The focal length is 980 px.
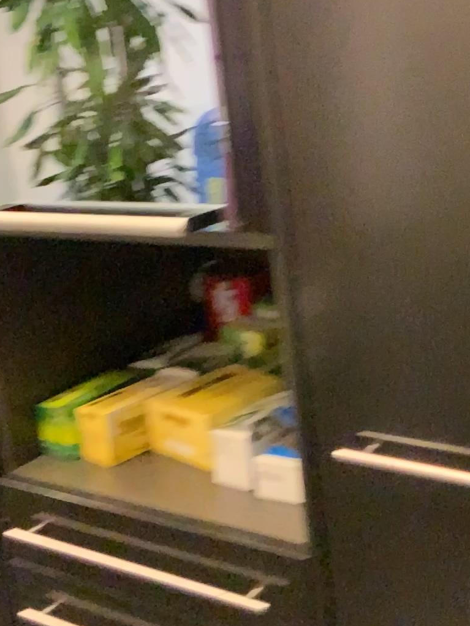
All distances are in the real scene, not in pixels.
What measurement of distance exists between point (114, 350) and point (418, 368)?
2.39 ft

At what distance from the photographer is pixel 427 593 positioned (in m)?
1.09

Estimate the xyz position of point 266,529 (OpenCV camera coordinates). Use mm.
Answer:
(39, 258, 1209)

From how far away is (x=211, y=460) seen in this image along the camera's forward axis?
1.40m

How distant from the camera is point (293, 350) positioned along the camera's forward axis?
42.1 inches

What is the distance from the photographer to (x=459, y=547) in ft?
3.38

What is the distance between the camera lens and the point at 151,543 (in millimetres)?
1356

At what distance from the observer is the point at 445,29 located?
2.82ft

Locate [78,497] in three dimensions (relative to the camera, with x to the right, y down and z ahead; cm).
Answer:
(-22, 26, 144)

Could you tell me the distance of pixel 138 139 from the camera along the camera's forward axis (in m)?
1.15

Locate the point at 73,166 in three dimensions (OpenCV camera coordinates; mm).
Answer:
(-200, -181, 1216)

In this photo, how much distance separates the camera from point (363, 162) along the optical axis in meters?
0.95

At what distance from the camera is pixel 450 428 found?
1004 mm
